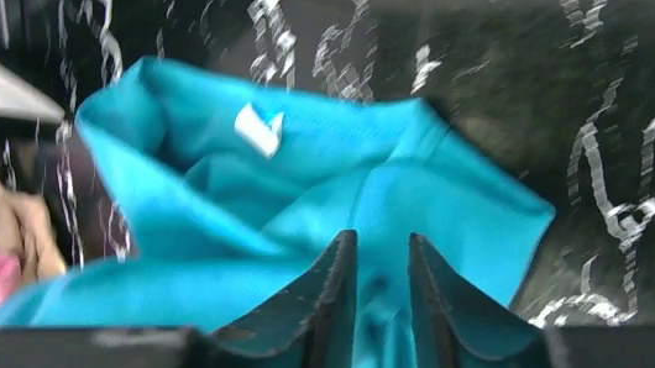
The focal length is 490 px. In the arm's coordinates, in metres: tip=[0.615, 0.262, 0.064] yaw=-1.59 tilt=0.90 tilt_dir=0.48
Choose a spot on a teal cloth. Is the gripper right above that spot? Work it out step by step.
Teal cloth: pixel (228, 220)
Going straight down, the gripper lands at: (413, 231)
Error right in the image ~ -0.074 m
Error up in the image ~ 0.000 m
Image right, in the arm's axes = (cos(yaw), sin(yaw)) = (cos(-1.59), sin(-1.59)) = (-0.019, -1.000)
Image up, in the arm's axes = (-sin(yaw), cos(yaw)) = (1.000, -0.019)
Move = error right * image right + error up * image up = -0.074 * (-0.019, -1.000) + 0.000 * (1.000, -0.019) = (0.001, 0.074) m
Target = tip + move = (0.615, 0.262) + (0.001, 0.074) = (0.616, 0.336) m
Length of the move = sqrt(0.001**2 + 0.074**2) = 0.074 m
Lined up (within 0.02 m)? 0.074 >= 0.02, so no
